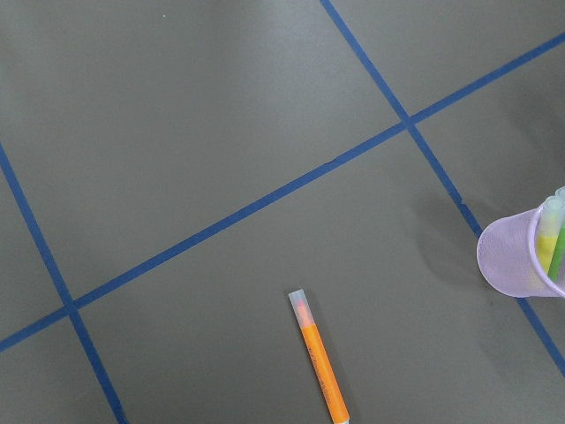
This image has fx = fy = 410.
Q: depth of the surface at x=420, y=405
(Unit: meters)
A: 0.396 meters
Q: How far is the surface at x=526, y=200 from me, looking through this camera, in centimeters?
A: 43.2 centimeters
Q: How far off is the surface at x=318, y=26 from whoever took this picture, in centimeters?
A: 46.8 centimeters
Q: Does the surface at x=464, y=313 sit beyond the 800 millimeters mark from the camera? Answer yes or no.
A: no
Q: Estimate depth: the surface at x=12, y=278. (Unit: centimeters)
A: 41.7 centimeters
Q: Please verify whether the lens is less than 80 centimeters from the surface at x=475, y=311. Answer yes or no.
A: yes
